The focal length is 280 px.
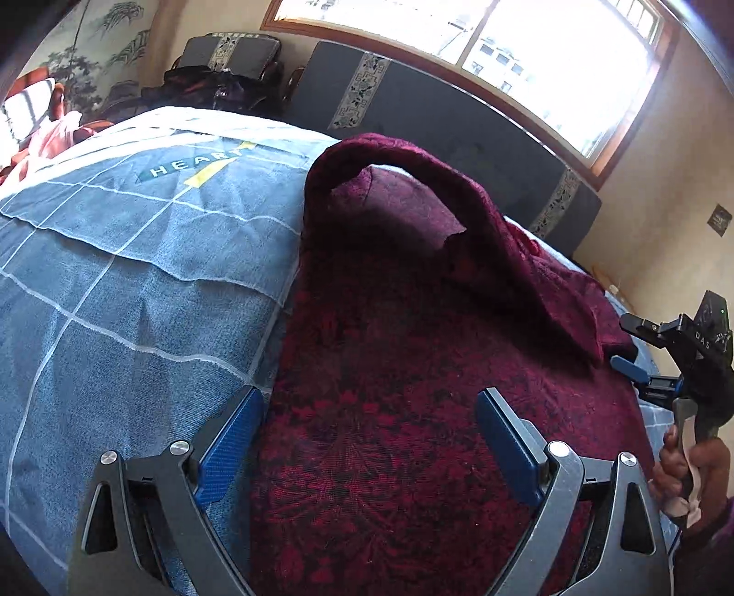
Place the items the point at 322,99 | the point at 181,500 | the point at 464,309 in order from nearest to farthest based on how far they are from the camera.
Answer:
the point at 181,500 < the point at 464,309 < the point at 322,99

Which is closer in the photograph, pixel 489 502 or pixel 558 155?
pixel 489 502

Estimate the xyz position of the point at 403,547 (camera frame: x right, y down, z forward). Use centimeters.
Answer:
(1.3, 8.9, 7.7)

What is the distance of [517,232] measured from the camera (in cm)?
33.8

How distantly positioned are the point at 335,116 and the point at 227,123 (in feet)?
2.77

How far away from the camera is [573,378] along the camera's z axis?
189 millimetres

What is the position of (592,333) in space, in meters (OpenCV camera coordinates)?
(0.230, 0.025, 0.220)

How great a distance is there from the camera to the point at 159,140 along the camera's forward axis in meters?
0.23

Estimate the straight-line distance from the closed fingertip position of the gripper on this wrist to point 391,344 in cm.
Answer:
2.4

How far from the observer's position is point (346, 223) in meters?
0.20

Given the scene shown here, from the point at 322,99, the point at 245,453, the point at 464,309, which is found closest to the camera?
the point at 245,453

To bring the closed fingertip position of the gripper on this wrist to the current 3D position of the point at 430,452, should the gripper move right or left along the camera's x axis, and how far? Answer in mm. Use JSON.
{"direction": "right", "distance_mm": 27}

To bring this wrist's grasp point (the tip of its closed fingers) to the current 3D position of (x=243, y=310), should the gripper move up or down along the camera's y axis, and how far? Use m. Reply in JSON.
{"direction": "up", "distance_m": 0.034}

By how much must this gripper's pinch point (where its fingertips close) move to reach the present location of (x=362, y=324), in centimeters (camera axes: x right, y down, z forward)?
(-0.3, -2.7, 1.6)

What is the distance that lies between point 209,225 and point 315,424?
156mm

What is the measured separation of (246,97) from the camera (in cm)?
60.2

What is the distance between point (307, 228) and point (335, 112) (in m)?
1.10

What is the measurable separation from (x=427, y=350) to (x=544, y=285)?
161 millimetres

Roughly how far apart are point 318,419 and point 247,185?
216 millimetres

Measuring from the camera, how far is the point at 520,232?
1.117 ft

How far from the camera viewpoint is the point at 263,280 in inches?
6.03

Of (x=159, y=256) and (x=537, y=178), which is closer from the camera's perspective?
(x=159, y=256)

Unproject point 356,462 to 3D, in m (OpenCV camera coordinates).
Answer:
(-0.004, 0.059, 0.096)

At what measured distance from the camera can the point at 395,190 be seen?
10.71 inches

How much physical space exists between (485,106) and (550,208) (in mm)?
554

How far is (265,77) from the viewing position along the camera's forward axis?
2.862 feet
